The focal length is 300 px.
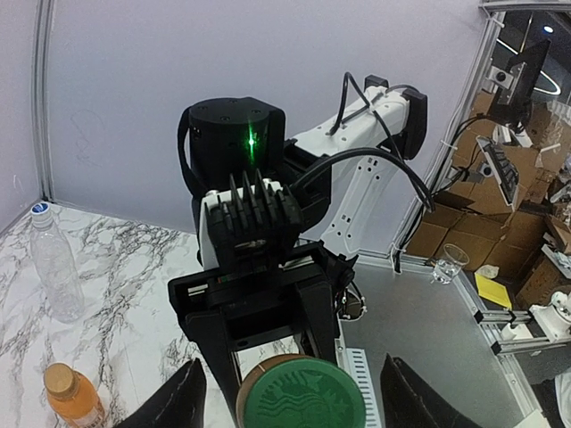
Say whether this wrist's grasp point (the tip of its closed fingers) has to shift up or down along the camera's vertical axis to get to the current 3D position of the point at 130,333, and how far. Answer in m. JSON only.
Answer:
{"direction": "down", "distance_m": 0.135}

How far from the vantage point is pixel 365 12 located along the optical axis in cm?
50.7

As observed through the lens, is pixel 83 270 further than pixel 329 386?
Yes

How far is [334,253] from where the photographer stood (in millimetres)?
511

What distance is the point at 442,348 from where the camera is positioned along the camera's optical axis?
0.570m

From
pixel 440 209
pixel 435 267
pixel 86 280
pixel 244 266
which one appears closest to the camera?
pixel 244 266

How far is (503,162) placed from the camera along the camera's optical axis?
0.618 meters

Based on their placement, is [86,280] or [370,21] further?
[370,21]

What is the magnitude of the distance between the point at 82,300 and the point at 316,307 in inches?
17.91

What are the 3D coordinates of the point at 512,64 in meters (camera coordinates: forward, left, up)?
(0.513, -0.524, 0.367)

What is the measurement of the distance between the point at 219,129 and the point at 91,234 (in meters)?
0.592

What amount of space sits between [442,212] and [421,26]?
1.853 meters

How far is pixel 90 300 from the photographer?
1.475ft

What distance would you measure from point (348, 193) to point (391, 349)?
12.83 inches

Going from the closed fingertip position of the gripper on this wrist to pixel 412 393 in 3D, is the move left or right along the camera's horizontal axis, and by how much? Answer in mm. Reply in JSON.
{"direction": "right", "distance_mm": 32}

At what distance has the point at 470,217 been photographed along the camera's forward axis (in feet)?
7.017

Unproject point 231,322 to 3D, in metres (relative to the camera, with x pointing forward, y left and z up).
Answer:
(0.178, 0.037, -0.064)

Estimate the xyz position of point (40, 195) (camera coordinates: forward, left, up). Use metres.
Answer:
(0.654, 0.715, 0.070)

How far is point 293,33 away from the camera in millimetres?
531

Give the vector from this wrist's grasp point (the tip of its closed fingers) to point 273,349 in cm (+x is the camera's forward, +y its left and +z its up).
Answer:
(39.2, 3.1, -16.8)

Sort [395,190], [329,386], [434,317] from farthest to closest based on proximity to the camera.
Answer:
[395,190] → [434,317] → [329,386]

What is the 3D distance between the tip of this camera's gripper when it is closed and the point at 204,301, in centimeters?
8.8

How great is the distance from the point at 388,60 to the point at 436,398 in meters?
0.653

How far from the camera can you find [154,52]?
0.534m

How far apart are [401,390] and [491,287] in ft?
9.512

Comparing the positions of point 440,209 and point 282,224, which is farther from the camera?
point 440,209

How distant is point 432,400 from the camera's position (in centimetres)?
6.2
